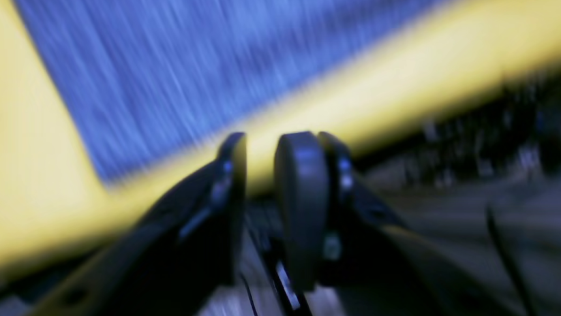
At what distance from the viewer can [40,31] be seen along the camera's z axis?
154mm

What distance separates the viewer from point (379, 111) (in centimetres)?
19.0

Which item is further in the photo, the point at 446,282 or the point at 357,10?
the point at 357,10

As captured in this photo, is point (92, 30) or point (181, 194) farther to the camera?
point (92, 30)

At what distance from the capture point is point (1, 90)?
0.503ft

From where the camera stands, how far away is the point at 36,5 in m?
0.15

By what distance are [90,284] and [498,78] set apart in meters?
0.23

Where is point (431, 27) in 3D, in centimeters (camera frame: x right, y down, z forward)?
(8.1, -6.9, 19.3)

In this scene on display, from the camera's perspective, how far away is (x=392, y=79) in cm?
19.0

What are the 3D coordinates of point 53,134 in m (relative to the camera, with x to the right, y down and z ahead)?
(-0.102, -0.010, 0.161)

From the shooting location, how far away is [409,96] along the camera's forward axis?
0.19 m

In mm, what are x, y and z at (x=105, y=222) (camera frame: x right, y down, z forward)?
(-84, 31, 168)

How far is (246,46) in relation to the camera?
170mm

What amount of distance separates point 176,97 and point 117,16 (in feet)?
0.14

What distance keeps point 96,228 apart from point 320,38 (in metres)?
0.14

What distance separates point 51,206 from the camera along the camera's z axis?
16.3 centimetres

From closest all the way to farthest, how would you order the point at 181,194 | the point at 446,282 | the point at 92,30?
the point at 446,282, the point at 181,194, the point at 92,30

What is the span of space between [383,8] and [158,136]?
12.8cm

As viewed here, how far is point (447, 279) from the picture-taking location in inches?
2.49

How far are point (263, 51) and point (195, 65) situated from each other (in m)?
0.03

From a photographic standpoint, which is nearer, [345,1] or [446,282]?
[446,282]

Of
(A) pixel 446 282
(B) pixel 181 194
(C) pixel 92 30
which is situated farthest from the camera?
(C) pixel 92 30
